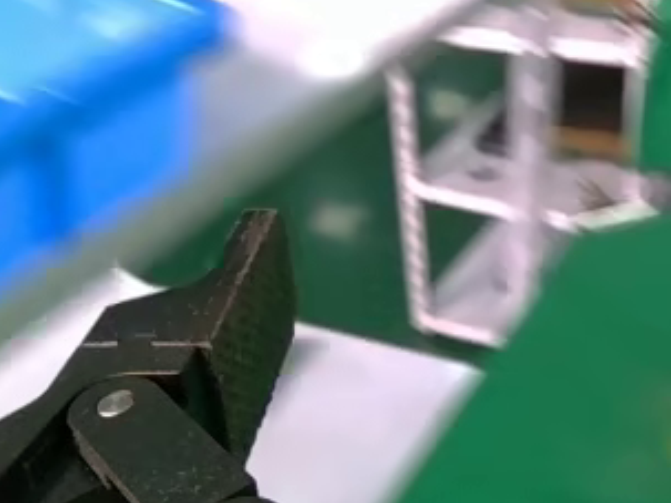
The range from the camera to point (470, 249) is 234.0 centimeters.
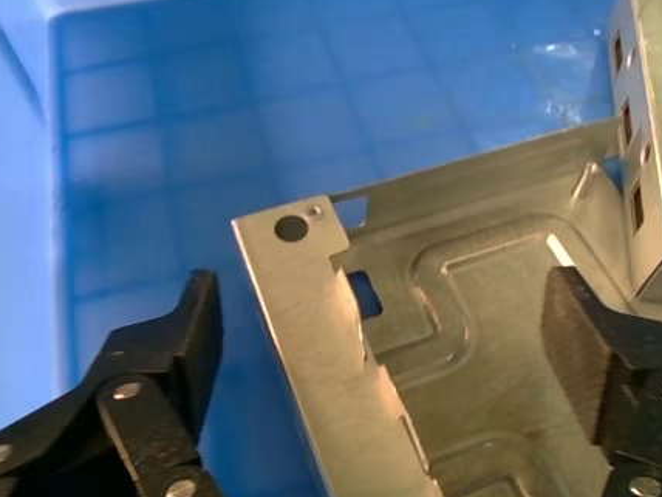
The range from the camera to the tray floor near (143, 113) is 24.8 centimeters.
